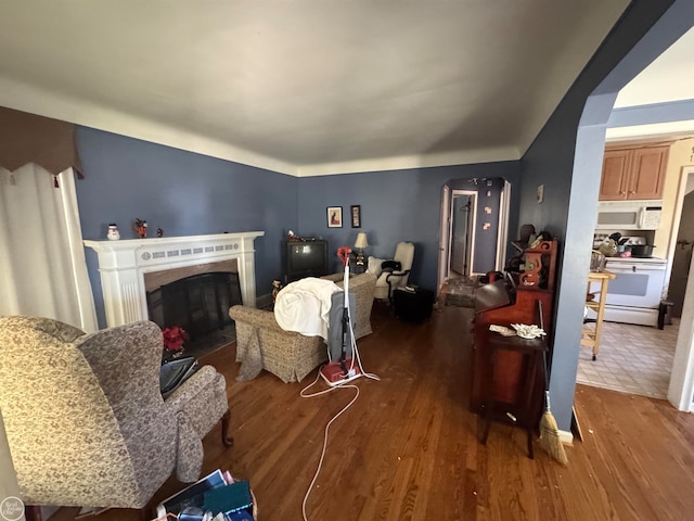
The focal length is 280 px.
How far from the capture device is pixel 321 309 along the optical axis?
229 cm

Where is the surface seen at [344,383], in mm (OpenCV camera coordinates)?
(-24, 1094, 2447)

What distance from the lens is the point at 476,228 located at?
22.8 ft

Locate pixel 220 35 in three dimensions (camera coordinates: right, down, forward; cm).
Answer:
(-68, -122, 149)

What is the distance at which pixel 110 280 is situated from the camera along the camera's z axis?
2.51m

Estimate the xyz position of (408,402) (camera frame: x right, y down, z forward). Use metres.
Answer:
(0.49, 1.13, 2.20)

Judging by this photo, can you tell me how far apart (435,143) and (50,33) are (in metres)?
3.56

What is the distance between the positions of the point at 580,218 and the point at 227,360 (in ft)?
10.4

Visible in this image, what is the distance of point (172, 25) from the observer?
1.42m

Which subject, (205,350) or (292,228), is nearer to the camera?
(205,350)

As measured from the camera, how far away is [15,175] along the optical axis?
2.02m

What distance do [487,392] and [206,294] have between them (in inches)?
125

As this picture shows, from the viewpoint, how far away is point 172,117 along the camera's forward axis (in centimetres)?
271

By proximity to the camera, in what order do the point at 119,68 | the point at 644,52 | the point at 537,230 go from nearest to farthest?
1. the point at 644,52
2. the point at 119,68
3. the point at 537,230

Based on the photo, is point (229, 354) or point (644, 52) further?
point (229, 354)

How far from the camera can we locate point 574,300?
5.51 ft

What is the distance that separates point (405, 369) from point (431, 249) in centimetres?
237

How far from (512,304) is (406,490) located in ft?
4.35

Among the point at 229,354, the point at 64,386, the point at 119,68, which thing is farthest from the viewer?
the point at 229,354

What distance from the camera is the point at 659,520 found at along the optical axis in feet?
4.33

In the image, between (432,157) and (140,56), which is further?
(432,157)

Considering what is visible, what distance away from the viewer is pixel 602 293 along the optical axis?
8.54ft

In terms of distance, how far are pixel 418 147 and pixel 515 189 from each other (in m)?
1.52
